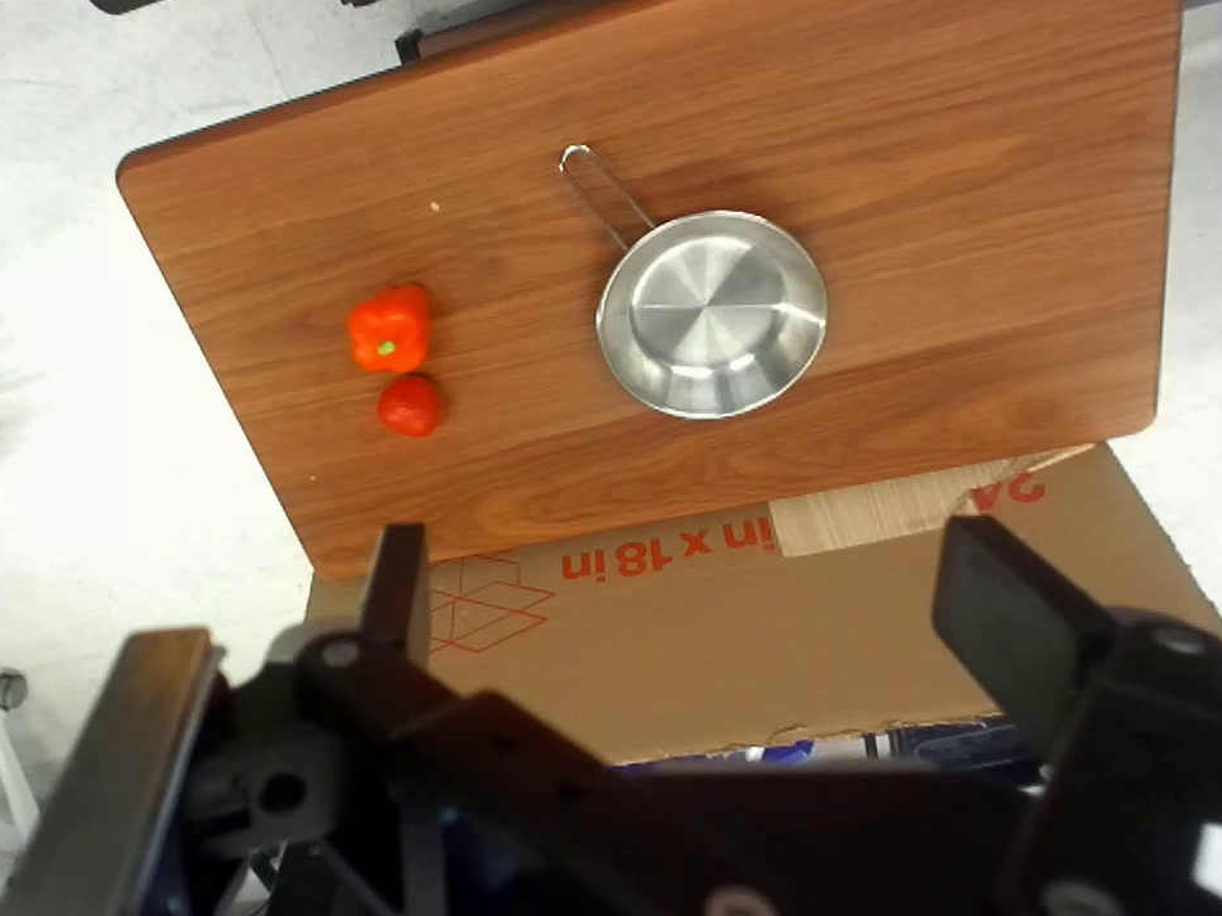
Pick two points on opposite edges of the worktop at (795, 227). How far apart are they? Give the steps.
Physical size ≈ 59.5 cm
Edges: (194, 336), (1172, 159)
Size in the image = √((1172 − 194)² + (336 − 159)²) = 994 px
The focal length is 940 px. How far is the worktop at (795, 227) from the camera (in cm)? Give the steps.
Distance from the camera = focal length × physical size / size in the image = 940 × 59.5 / 994 = 56.3 cm
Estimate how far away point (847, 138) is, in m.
0.53
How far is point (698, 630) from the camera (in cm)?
63.4
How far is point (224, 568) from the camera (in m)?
1.74
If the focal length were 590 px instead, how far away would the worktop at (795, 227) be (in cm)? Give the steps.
Distance from the camera = focal length × physical size / size in the image = 590 × 59.5 / 994 = 35.3 cm
